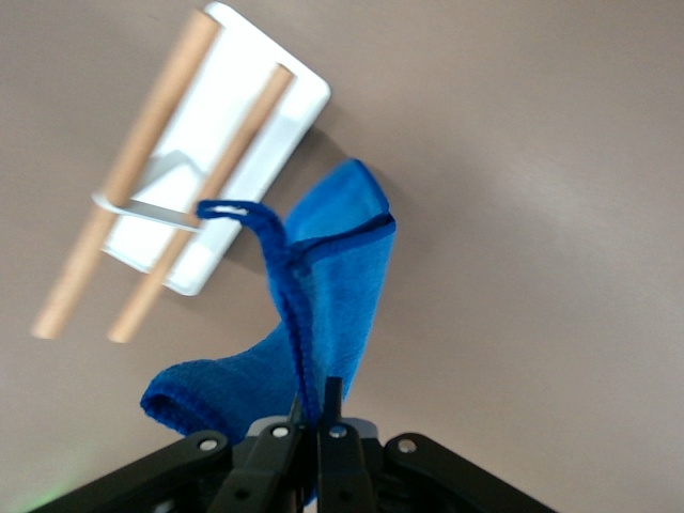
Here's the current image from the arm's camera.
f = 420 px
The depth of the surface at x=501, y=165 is 15 inches.
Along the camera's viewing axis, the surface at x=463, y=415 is 19 inches out.
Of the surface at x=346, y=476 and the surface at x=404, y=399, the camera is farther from the surface at x=404, y=399.
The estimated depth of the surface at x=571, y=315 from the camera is 17 inches.
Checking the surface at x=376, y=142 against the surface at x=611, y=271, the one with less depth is the surface at x=376, y=142.
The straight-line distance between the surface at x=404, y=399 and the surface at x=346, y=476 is 16 inches.
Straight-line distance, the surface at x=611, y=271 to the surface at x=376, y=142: 11 inches.
